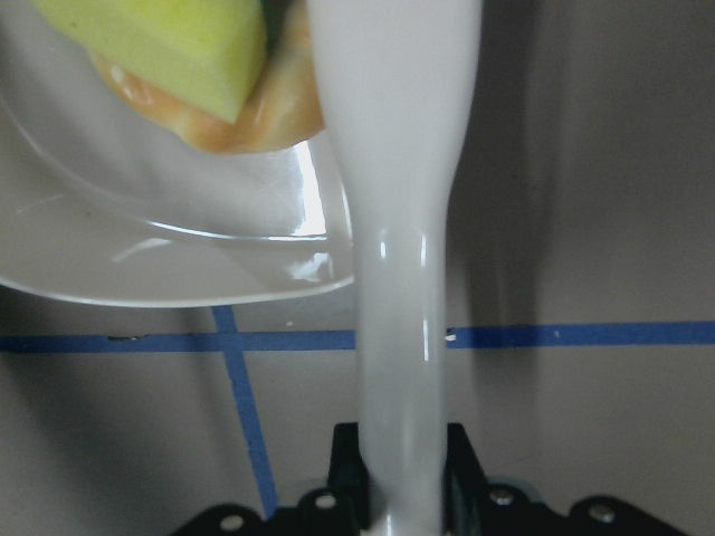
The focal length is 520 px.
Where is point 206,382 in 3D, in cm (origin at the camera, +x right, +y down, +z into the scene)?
(-7.3, 5.4, 24.8)

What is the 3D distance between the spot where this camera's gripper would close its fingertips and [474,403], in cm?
7.5

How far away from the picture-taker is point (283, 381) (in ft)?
0.783

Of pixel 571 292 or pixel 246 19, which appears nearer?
pixel 246 19

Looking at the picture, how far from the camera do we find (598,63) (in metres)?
0.165

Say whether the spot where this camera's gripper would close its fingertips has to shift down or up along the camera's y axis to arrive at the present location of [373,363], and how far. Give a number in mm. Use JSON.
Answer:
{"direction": "up", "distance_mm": 35}

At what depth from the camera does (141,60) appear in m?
0.144

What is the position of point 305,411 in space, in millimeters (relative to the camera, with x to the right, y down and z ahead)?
(-25, 67, 244)

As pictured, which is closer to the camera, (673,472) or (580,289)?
(580,289)

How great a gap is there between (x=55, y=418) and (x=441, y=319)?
24.7 centimetres

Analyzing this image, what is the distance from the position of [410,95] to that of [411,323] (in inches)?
2.02

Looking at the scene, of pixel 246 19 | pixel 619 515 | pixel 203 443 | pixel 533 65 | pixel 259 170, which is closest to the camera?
pixel 619 515

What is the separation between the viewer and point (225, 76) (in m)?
0.141

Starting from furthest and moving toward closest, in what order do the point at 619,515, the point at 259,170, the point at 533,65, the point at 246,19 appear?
1. the point at 259,170
2. the point at 533,65
3. the point at 246,19
4. the point at 619,515

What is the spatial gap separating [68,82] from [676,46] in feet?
0.695

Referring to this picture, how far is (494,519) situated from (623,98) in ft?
0.448

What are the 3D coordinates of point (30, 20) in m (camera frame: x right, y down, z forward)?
(-0.121, -0.092, 0.190)

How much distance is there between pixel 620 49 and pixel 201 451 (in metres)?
0.253

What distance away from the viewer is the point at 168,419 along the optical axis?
26.2cm

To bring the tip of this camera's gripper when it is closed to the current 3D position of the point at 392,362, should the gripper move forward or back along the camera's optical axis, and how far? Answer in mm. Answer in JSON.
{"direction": "back", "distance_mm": 38}

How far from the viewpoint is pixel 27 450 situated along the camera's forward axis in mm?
292

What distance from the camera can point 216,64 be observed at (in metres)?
0.138

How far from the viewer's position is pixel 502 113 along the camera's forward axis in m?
0.176

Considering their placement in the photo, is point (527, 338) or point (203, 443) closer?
point (527, 338)

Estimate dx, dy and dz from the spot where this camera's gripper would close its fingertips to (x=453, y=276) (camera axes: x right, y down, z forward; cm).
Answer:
(2.5, -5.5, 4.3)

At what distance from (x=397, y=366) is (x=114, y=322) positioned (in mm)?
173

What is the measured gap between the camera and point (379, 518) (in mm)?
128
